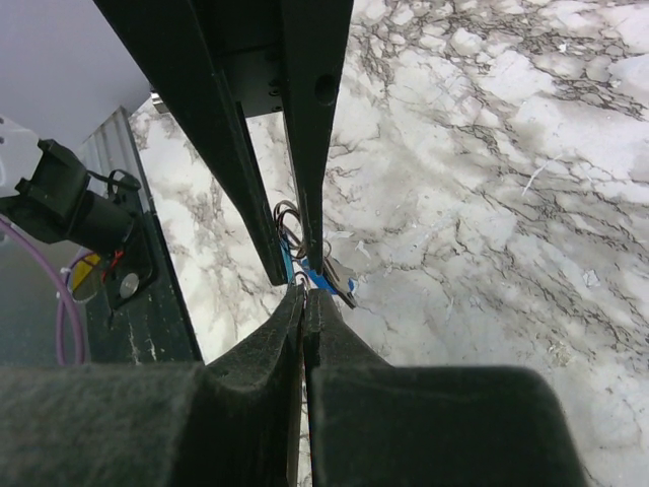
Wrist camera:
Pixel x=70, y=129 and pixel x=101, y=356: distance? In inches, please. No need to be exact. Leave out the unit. 17
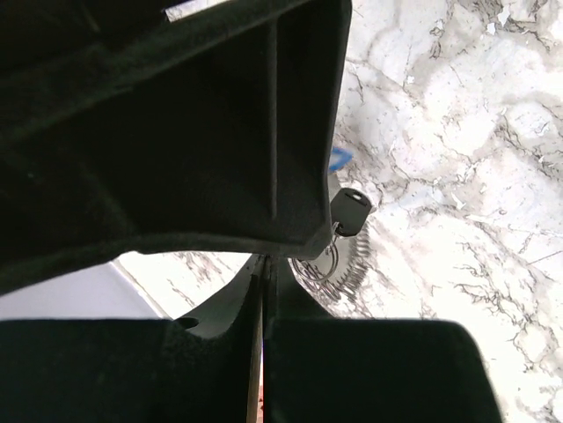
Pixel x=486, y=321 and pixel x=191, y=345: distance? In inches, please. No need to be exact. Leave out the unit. 18
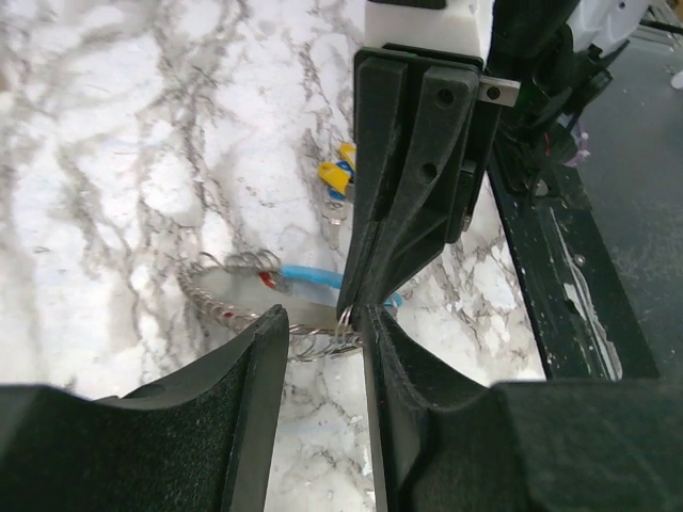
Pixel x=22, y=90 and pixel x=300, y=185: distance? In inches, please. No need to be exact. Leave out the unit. 10
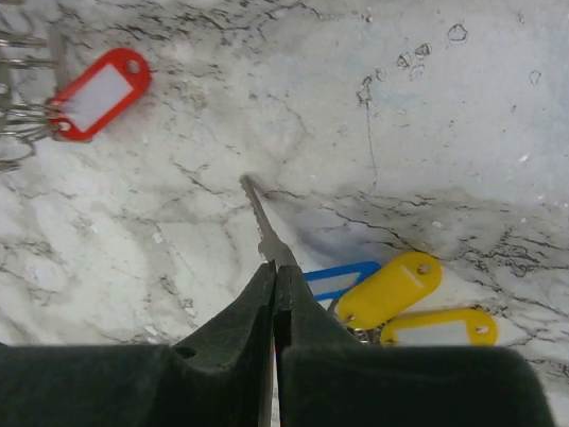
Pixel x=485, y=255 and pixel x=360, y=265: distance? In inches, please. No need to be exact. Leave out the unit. 2
